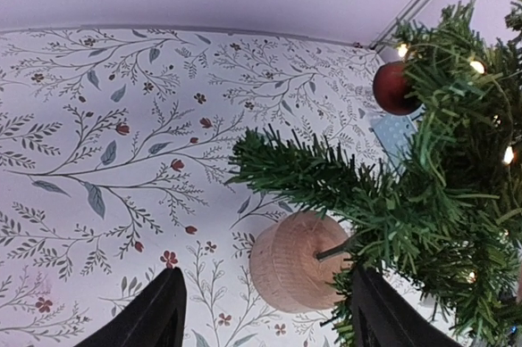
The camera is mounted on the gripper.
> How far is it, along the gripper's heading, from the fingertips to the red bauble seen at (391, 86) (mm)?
Around 165 mm forward.
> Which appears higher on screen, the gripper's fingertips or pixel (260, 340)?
In the camera image, the gripper's fingertips appear higher than pixel (260, 340).
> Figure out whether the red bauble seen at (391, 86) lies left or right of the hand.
Right, as far as I can tell.
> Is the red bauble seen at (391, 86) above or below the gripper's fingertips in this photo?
In the photo, the red bauble seen at (391, 86) is above the gripper's fingertips.
